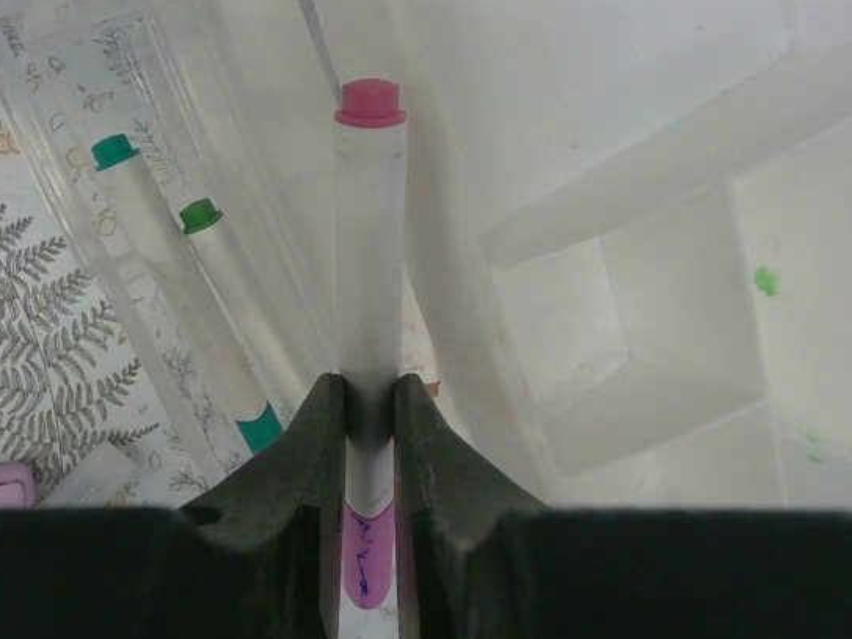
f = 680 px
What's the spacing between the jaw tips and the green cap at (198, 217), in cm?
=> approx. 8.0 centimetres
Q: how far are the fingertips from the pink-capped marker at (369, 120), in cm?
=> approx. 6.0 centimetres
